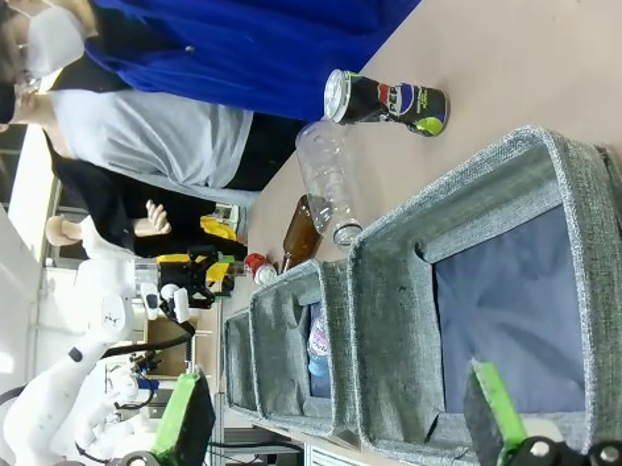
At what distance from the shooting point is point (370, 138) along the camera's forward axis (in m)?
0.693

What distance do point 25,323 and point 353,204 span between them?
5340mm

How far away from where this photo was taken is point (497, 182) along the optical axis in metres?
0.358

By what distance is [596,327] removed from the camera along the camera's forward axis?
0.226 m

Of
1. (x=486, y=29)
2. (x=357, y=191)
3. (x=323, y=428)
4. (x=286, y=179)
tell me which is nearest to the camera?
(x=486, y=29)

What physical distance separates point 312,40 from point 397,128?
248 mm

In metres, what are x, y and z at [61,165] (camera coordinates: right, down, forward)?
(-0.701, -0.196, 1.207)

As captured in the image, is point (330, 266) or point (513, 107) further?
point (330, 266)

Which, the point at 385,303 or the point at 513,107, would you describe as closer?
the point at 513,107

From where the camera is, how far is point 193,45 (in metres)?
0.749

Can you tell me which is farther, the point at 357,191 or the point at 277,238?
the point at 277,238

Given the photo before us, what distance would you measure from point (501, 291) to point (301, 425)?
1.159 ft

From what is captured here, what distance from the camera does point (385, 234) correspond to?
18.73 inches

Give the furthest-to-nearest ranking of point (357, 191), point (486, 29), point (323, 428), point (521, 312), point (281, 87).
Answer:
point (281, 87) → point (357, 191) → point (323, 428) → point (486, 29) → point (521, 312)

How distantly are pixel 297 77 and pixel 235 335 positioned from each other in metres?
0.599

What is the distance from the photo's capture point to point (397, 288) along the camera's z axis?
1.685ft

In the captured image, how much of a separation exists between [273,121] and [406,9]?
25.95 inches

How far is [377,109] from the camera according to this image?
0.490 metres

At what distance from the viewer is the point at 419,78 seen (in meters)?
0.575

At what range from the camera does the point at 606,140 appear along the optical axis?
1.018ft

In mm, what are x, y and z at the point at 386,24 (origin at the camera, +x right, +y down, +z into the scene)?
(122, -344, 726)

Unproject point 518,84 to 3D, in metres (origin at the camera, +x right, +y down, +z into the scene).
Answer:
(0.194, -0.142, 0.407)

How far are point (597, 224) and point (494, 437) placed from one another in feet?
0.649
